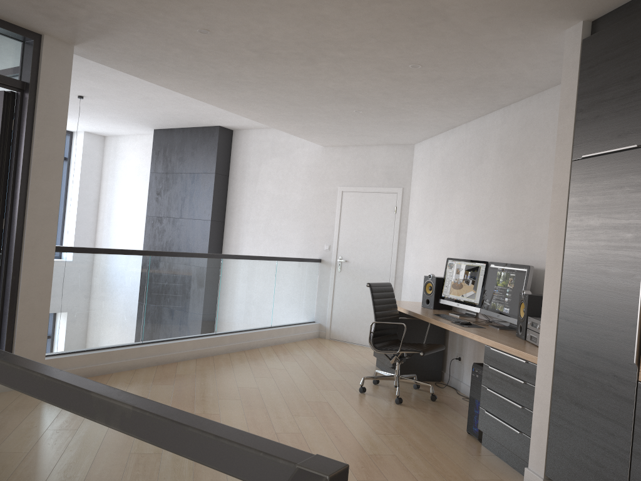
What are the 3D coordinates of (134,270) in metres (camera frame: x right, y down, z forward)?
(-1.73, 0.28, 5.18)

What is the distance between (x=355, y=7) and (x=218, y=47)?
1.32 m

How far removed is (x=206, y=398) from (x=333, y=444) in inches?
49.9

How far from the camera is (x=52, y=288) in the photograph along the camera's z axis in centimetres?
450

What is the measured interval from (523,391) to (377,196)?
4328mm

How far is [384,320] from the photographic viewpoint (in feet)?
16.7

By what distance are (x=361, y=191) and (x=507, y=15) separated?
4.44m

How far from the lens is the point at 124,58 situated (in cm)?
463

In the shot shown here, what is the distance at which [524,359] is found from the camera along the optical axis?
3.42 meters

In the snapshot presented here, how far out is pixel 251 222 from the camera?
28.1ft

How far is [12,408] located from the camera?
3.79 ft

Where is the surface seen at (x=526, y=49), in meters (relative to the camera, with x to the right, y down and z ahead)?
(1.36, -1.26, 3.66)

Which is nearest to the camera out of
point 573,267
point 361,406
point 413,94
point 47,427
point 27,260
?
point 47,427

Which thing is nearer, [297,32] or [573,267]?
[573,267]

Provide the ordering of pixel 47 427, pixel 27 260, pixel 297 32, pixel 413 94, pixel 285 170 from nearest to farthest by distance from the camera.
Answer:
pixel 47 427
pixel 297 32
pixel 27 260
pixel 413 94
pixel 285 170

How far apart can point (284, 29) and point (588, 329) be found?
2.60 meters

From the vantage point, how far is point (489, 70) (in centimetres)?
412

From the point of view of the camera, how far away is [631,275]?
8.66 ft

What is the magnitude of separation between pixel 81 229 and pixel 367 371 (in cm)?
683

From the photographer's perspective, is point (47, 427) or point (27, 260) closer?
point (47, 427)

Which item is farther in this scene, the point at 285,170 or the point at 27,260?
the point at 285,170

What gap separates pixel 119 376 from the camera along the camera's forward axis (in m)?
4.83

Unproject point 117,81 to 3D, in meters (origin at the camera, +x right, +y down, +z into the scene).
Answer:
(-2.38, -1.87, 6.51)
